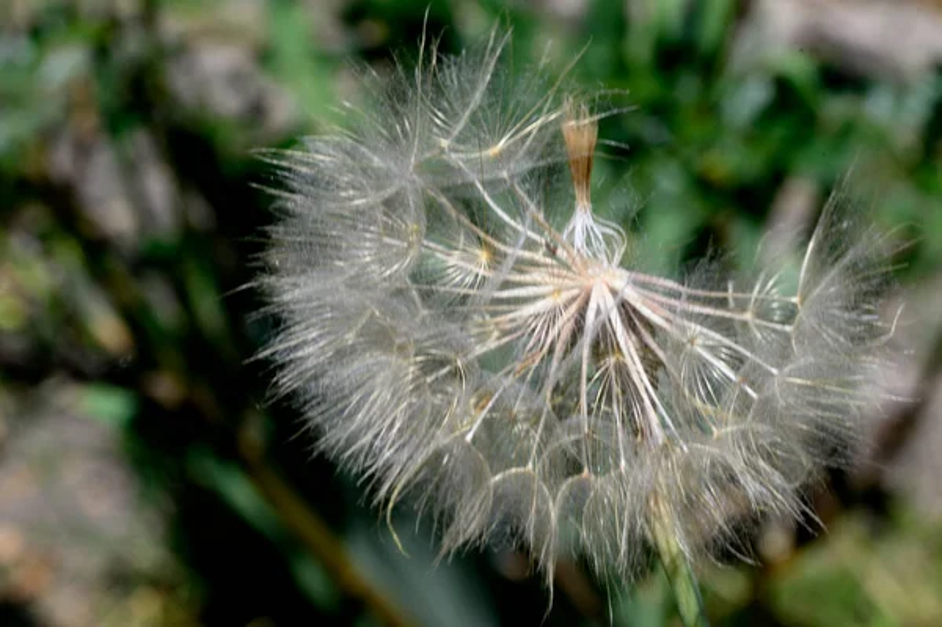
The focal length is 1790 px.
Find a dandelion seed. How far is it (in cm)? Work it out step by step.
Location: (550, 333)
Edge pixels: (281, 216), (842, 456)
Apparent size = √((842 - 281)² + (456 - 216)²) = 610 px
Real size ≈ 7.2 cm
Depth = focal length · real size / apparent size = 1790 · 7.2 / 610 = 21.1 cm
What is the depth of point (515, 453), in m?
0.210
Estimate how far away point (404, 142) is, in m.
0.221
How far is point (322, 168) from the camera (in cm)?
21.6
